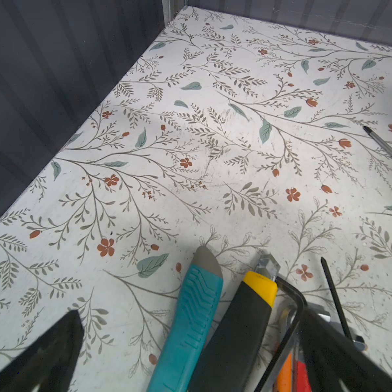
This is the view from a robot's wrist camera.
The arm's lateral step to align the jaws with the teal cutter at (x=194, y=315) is 6 mm right.
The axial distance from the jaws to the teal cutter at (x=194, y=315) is 61 mm.
